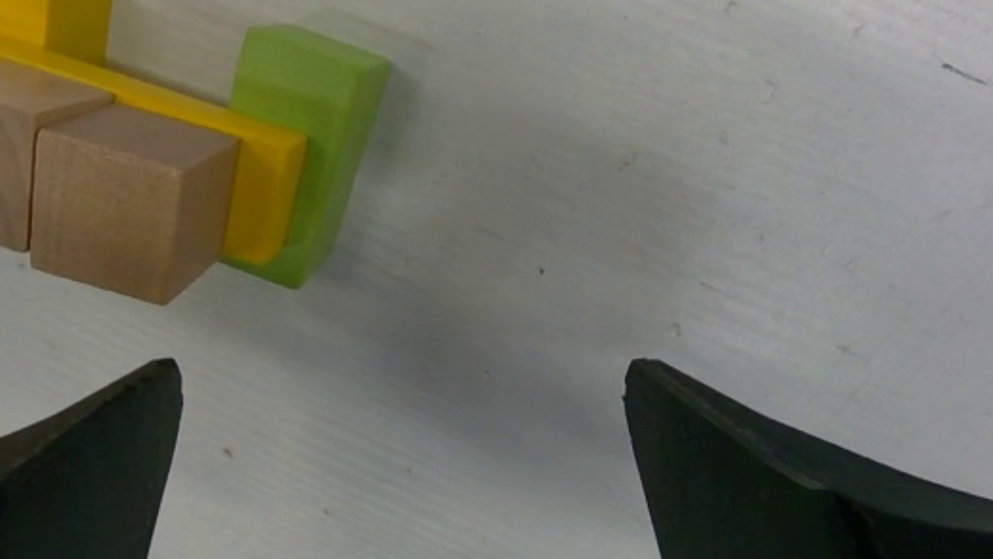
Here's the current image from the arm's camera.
From the camera's view, does putting your hand on the left side of the yellow wooden block located at (48, 6) and pushing move the yellow wooden block located at (48, 6) toward the green block located at (308, 82)? Answer: yes
Sliding the yellow wooden block located at (48, 6) straight sideways out of the frame, which way is the longer trip, right or left? Answer: right
Which side should I shove the green block located at (308, 82) from, left or right, so it slides out of the frame across the more distant side edge? Answer: left
